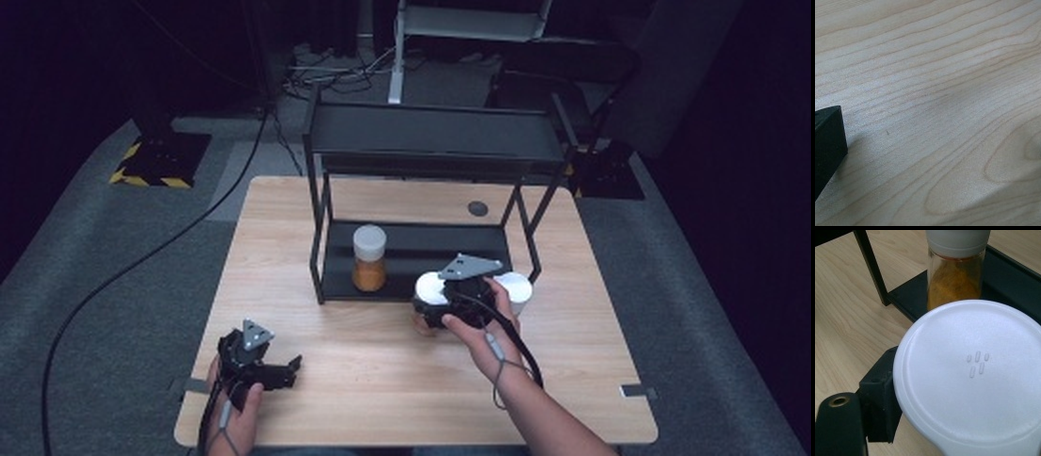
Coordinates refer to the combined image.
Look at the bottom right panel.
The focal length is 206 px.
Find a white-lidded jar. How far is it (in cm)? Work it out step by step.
Pixel: (954, 280)
Opposite edges: (928, 269), (981, 269)
Apparent span = 981 - 928 = 53 px
Actual span ≈ 5.1 cm
Depth = focal length · actual span / apparent span = 206 · 5.1 / 53 = 19.8 cm
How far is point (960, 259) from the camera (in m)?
0.17
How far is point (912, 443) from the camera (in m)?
0.20
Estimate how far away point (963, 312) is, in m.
0.07
